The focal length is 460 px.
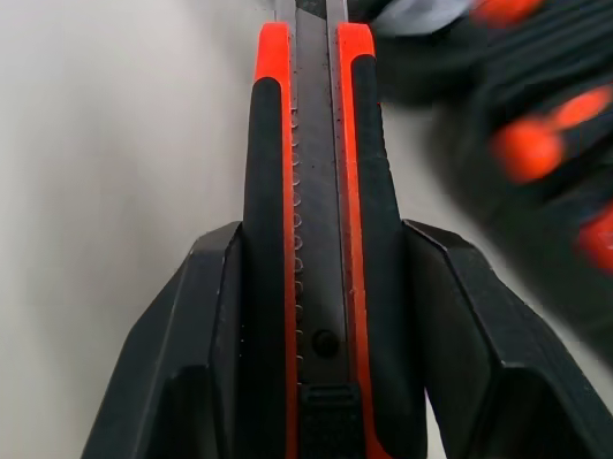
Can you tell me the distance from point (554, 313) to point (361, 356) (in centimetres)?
10.0

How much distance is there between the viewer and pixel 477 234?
0.523 ft

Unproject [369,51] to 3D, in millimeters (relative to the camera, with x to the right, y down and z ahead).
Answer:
(15, -44, 111)

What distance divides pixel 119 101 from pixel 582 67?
0.171 meters

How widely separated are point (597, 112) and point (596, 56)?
2.9cm

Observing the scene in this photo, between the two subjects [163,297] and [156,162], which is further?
[156,162]

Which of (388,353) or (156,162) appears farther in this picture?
(156,162)

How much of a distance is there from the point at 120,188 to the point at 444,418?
0.365ft

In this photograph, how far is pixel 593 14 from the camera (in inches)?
7.28

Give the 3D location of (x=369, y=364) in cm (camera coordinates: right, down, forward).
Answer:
(1.1, 2.3, 8.0)

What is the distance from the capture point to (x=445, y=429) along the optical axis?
0.239ft

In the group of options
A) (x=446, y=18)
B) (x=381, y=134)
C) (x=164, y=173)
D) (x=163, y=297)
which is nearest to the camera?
(x=163, y=297)

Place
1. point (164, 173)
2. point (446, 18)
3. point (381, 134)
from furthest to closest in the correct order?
point (446, 18) → point (164, 173) → point (381, 134)

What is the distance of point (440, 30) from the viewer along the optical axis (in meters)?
0.172

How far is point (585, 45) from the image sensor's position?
0.581 ft

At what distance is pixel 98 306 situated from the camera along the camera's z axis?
0.120m

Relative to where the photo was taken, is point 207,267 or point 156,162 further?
point 156,162

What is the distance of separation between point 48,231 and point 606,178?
0.594 ft

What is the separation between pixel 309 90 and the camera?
10.9cm

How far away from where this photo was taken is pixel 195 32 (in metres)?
0.173

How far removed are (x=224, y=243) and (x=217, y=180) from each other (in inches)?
2.45

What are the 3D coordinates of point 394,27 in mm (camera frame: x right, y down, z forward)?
(33, -77, 170)

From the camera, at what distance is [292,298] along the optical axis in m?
0.085
